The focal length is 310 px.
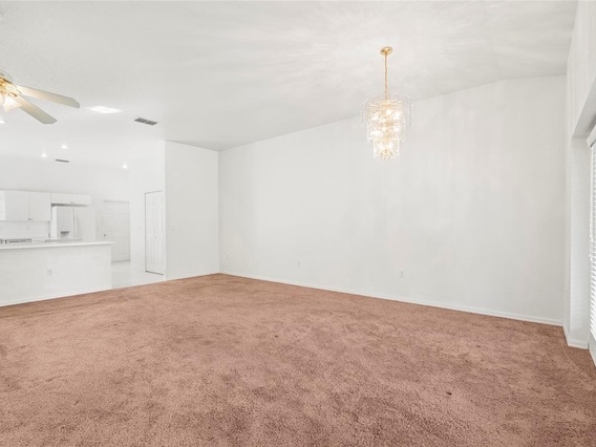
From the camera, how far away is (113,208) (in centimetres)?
1016

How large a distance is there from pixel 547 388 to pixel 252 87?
177 inches

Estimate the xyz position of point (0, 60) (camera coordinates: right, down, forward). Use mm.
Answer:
(-3268, -1792, 3412)

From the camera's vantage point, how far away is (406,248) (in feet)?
16.2

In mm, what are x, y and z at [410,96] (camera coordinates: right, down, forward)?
(1701, -1922, 4663)

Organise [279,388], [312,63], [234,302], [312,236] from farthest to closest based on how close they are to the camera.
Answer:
[312,236] > [234,302] > [312,63] > [279,388]

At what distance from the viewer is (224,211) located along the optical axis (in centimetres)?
798

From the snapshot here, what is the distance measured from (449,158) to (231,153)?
5.11 meters

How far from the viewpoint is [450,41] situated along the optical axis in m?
3.18

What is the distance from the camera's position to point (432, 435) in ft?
6.06

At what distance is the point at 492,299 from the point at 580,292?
3.83 ft

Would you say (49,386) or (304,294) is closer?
(49,386)

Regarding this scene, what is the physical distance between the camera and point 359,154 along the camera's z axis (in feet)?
18.1

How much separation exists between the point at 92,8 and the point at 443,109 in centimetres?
439

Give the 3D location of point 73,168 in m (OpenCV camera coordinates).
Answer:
(-6.71, -1.65, 9.30)

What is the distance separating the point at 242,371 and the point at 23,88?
126 inches

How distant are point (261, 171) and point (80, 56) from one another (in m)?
4.09

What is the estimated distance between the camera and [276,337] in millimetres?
3454

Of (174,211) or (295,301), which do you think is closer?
(295,301)

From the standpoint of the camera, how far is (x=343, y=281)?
5.74 meters

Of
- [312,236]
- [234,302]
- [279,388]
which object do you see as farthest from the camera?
[312,236]

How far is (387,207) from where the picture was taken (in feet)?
16.9

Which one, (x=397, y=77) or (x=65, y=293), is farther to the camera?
(x=65, y=293)
